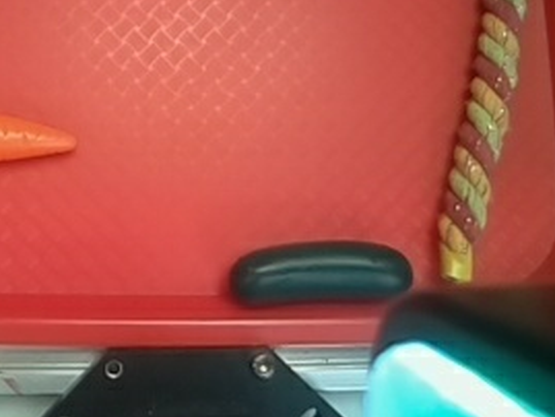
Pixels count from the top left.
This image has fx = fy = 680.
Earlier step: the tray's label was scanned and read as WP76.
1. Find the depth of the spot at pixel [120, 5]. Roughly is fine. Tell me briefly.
Its depth is about 28 cm.
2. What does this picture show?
It shows a red textured tray with a few objects on it, seen from above by a camera on a gripper.
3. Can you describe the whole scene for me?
A red tray with a woven-looking texture fills most of the view, with the tip of an orange carrot-like object at the left and a dark green, rounded, elongated object near the bottom edge. A twisted stick in red, yellow and green lies along the right side. Below the tray are a silver metal strip and a black part with screws, and a dark object with a glowing cyan surface is in the lower right corner.
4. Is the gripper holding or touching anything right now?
No, the gripper doesn't appear to be holding anything.
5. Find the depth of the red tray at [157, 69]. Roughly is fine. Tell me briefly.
It's about 28 cm away.
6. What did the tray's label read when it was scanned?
The tray's label read WP76.
